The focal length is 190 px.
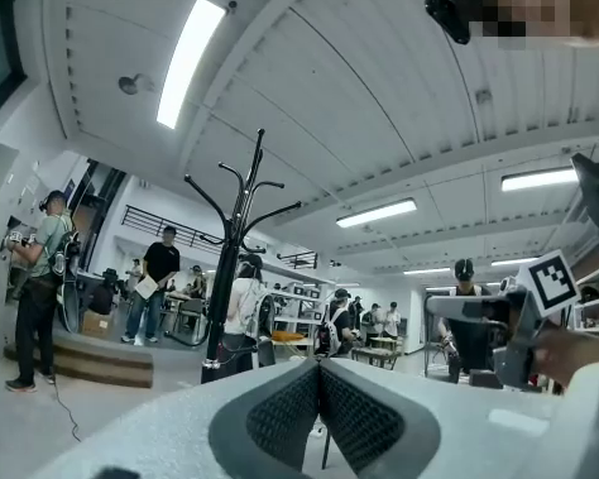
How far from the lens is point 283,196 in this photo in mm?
3090

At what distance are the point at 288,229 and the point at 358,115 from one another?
2.75 m

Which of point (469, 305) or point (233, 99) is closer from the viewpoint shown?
point (469, 305)

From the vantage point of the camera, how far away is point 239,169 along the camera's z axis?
2.61m

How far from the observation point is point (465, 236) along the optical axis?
2810mm

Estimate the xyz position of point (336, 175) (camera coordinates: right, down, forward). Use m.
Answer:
(0.472, -0.846, 2.425)

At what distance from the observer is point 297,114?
1.72m

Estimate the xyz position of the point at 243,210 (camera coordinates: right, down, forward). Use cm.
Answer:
(-18.9, -9.9, 64.0)

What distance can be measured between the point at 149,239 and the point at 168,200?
1499mm

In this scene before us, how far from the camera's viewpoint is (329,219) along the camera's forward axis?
346.4cm

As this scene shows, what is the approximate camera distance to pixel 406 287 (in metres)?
4.89

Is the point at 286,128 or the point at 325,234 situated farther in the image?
the point at 325,234

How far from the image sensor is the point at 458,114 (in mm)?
1249

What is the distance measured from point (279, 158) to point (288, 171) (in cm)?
23.2

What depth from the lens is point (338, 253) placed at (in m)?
4.69

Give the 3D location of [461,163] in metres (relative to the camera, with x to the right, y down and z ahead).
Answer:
(1.660, -0.854, 1.561)

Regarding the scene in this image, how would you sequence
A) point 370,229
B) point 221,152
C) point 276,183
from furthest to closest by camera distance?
point 370,229, point 221,152, point 276,183

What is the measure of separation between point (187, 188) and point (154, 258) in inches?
49.47

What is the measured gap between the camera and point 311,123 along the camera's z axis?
1.78 metres

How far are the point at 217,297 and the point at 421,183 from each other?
2619 mm

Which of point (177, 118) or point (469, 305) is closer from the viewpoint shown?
point (469, 305)

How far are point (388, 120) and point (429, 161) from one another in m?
0.68

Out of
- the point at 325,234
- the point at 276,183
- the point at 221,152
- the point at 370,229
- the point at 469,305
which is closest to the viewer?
the point at 469,305
